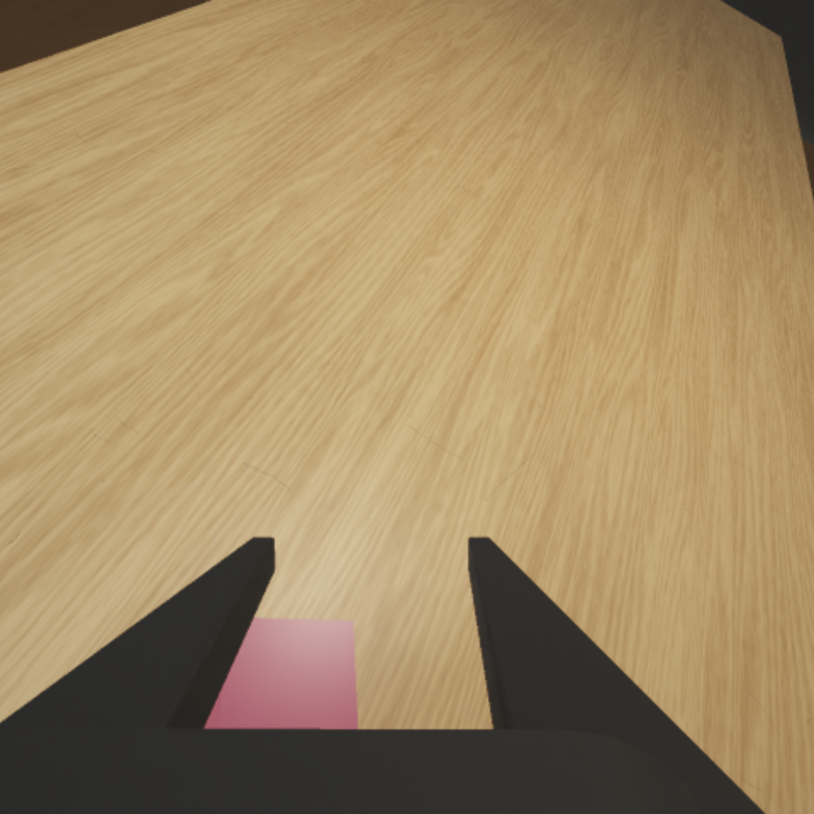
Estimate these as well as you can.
Is the robot's tool lined up with the spot at pixel (183,346), allowing 4.7 centimeters of error? Yes or no?
no

Is the robot's tool lined up with the cube, allowing 3.1 centimeters of error? Yes or no?
no

Is the robot's tool lined up with the spot at pixel (592,317), allowing 5 centimeters of error? Yes or no?
no

